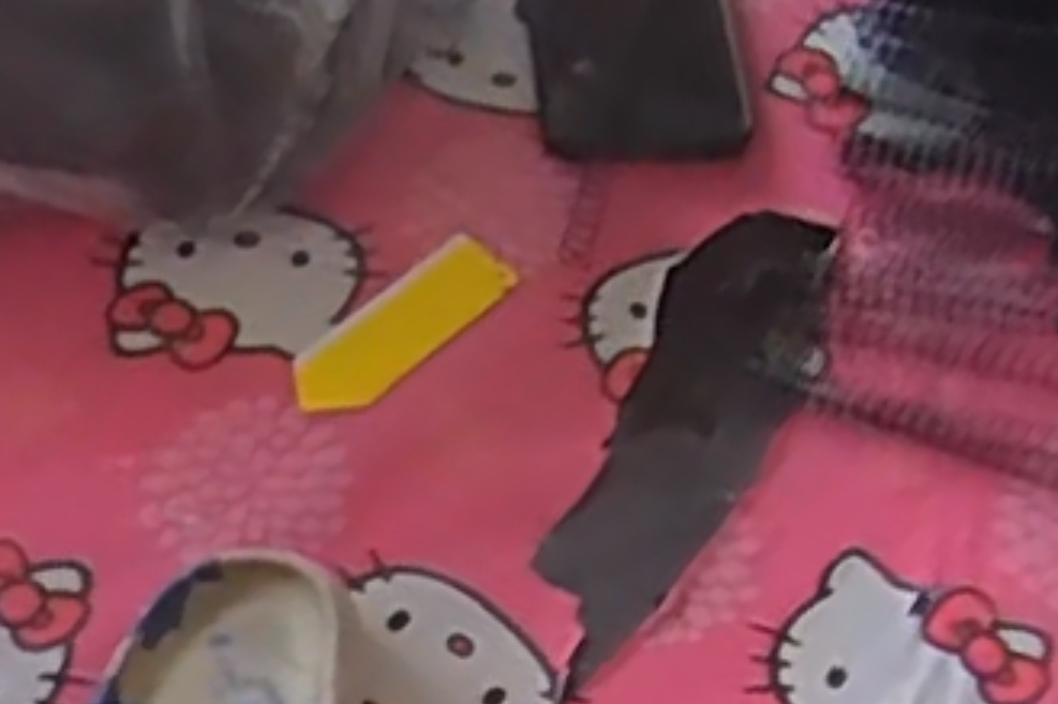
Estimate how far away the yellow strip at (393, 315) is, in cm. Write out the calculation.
Edges: (298, 408), (494, 253)
Actual size ≈ 8.3 cm
Size in pixels = √((494 - 298)² + (408 - 253)²) = 250 px
Focal length ≈ 1800 px
Distance = focal length · actual size / size in pixels = 1800 · 8.3 / 250 = 59.8 cm
